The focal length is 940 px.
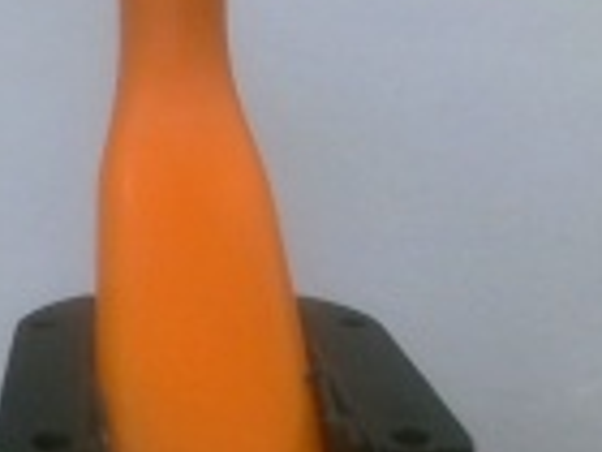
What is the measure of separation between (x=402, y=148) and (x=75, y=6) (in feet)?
0.442

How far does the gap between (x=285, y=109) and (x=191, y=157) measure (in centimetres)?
16.1

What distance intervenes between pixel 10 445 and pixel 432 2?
293 mm

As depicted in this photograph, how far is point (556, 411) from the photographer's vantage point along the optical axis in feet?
0.683

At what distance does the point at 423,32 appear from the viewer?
32.9 centimetres

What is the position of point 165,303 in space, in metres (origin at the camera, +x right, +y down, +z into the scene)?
(-0.015, 0.008, 0.102)

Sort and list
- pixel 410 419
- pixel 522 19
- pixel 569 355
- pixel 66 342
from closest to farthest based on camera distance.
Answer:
pixel 410 419
pixel 66 342
pixel 569 355
pixel 522 19

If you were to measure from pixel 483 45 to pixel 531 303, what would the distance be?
0.118 meters

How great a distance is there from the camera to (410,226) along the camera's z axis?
0.825 ft

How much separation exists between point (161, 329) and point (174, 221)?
23mm

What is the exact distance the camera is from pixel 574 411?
20.9 cm

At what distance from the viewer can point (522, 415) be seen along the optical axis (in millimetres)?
206

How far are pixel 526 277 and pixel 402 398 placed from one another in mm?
158

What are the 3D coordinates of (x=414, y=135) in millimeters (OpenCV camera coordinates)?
(31, -25, 283)

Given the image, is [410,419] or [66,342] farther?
[66,342]

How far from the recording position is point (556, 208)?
26.1 centimetres

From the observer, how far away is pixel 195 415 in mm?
89

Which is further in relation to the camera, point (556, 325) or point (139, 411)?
point (556, 325)

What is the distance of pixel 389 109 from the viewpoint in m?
0.293

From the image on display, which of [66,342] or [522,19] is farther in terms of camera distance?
[522,19]

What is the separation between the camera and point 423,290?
0.767ft

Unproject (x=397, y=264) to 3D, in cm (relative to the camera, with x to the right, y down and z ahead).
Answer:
(2.3, 1.0, 24.0)

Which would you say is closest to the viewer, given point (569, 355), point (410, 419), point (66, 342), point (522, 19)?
point (410, 419)
